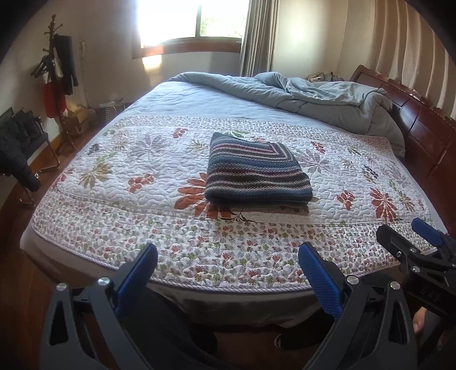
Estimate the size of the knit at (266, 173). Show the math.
True size ≈ 25.2 cm
Opposite edges: (207, 167), (309, 178)
Size in the image = √((309 − 207)² + (178 − 167)²) = 103 px
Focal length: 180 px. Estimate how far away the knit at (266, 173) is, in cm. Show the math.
Depth = focal length × true size / size in the image = 180 × 25.2 / 103 = 44.0 cm
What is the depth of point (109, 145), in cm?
57.8
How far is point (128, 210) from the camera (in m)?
0.379
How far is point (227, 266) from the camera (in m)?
0.314
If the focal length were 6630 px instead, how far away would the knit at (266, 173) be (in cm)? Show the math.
Depth = focal length × true size / size in the image = 6630 × 25.2 / 103 = 1622.1 cm
